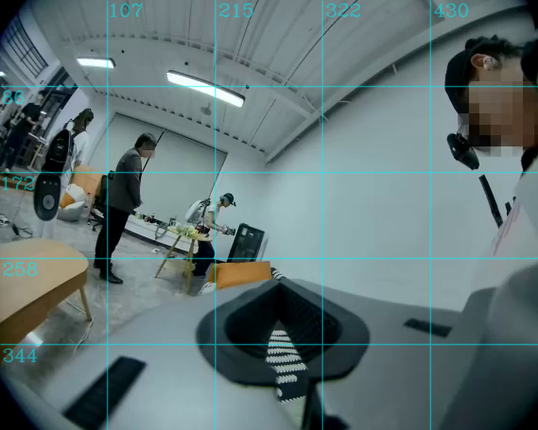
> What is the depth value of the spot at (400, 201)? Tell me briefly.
Depth: 0.56 m.
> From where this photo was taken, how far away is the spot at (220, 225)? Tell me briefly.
Somewhere near 2.64 m.
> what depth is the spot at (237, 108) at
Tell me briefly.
1.85 m, roughly.
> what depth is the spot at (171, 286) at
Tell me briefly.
Around 1.30 m.
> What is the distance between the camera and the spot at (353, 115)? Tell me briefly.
Around 1.02 m.
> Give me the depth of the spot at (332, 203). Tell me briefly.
About 1.02 m from the camera.
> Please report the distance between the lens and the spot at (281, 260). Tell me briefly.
1.40 m or so.
